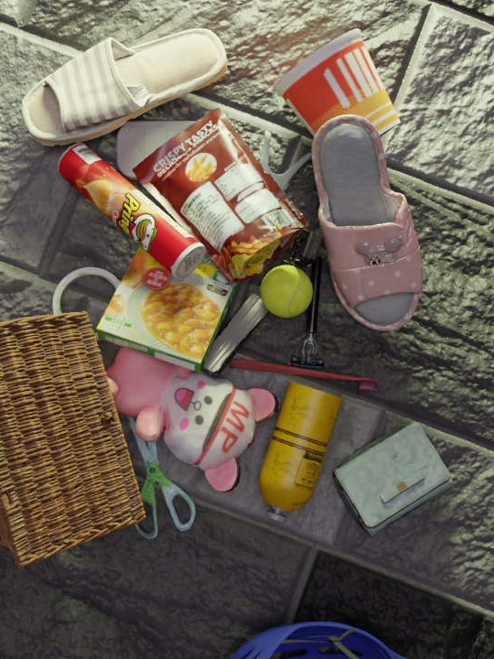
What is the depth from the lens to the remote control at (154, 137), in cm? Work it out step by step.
Edges: (130, 178), (191, 120)
Actual size across the line of sight ≈ 10.9 cm
Apparent size = √((191 - 130)² + (178 - 120)²) = 84 px
Focal length ≈ 840 px
Distance = focal length · actual size / apparent size = 840 · 10.9 / 84 = 109.0 cm
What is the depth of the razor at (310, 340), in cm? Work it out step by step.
Edges: (314, 259), (315, 369)
Actual size across the line of sight ≈ 13.9 cm
Apparent size = √((315 - 314)² + (369 - 259)²) = 110 px
Distance = focal length · actual size / apparent size = 840 · 13.9 / 110 = 106.1 cm
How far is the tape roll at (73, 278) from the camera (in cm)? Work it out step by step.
Edges: (52, 312), (120, 280)
Actual size across the line of sight ≈ 9.5 cm
Apparent size = √((120 - 52)² + (312 - 280)²) = 75 px
Distance = focal length · actual size / apparent size = 840 · 9.5 / 75 = 106.4 cm
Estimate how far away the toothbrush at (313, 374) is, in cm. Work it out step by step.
Edges: (229, 363), (378, 386)
Actual size across the line of sight ≈ 19.0 cm
Apparent size = √((378 - 229)² + (386 - 363)²) = 151 px
Distance = focal length · actual size / apparent size = 840 · 19.0 / 151 = 105.7 cm
